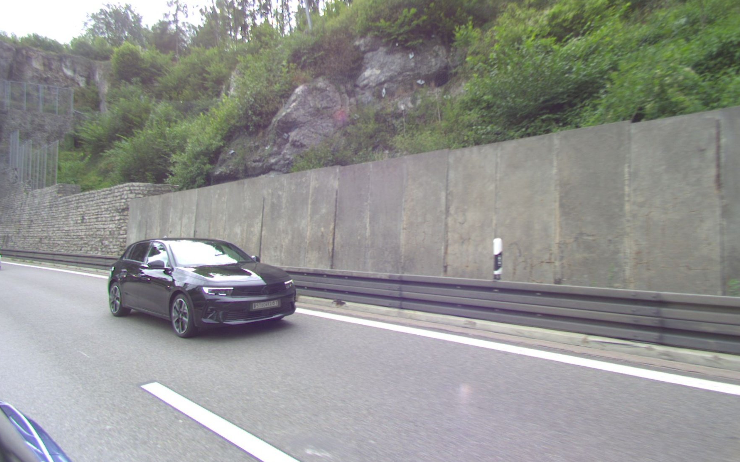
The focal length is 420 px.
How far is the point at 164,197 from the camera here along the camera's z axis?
1631 centimetres

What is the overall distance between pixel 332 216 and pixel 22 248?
30.7 metres

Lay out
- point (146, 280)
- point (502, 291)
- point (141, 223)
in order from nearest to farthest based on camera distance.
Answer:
1. point (502, 291)
2. point (146, 280)
3. point (141, 223)

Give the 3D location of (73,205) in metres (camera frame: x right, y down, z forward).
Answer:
(-17.17, -1.45, 24.39)

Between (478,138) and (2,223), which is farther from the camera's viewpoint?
(2,223)

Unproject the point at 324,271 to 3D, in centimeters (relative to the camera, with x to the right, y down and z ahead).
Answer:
(-98, 86, 911)

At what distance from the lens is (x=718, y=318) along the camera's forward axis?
4.78 meters

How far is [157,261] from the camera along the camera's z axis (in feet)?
30.1

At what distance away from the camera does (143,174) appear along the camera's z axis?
3233 cm

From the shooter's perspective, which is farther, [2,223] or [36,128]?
[36,128]

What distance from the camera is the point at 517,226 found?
694cm

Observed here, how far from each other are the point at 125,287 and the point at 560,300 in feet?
23.3

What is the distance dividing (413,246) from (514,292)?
241cm

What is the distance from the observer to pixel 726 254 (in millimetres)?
5162

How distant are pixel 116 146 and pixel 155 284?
133 feet

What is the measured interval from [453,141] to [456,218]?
18.8 feet

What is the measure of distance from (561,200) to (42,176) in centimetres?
3640

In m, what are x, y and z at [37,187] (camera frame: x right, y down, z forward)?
(-24.84, -3.15, 31.41)

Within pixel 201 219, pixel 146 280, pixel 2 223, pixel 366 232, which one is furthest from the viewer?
pixel 2 223

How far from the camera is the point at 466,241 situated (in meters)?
7.52

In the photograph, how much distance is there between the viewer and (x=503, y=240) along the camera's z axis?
7.03m

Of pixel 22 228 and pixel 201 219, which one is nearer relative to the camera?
pixel 201 219

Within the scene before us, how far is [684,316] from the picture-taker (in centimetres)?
494
